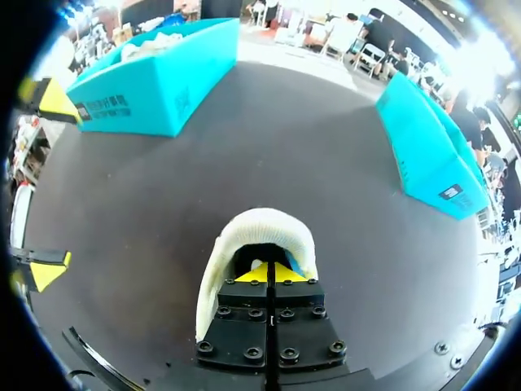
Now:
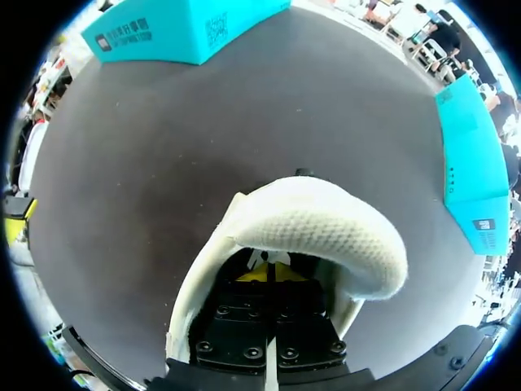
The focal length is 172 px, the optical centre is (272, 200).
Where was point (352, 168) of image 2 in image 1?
[312, 194]
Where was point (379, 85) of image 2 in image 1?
[321, 115]
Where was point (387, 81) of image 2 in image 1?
[328, 108]
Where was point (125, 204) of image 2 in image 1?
[136, 262]
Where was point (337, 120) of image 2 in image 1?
[291, 160]
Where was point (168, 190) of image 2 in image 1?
[173, 244]
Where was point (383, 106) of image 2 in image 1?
[327, 134]
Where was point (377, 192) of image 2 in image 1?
[338, 206]
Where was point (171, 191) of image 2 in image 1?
[175, 245]
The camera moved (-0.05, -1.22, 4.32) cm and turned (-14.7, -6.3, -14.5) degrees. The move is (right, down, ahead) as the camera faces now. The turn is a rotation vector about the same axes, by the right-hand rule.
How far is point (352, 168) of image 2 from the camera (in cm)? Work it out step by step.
In image 1: (312, 194)
Lens distortion: too large to triangulate
Estimated depth ≈ 15.8 cm
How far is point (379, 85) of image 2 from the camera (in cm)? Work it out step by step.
In image 1: (321, 115)
Lens distortion: too large to triangulate
Estimated depth ≈ 18.2 cm
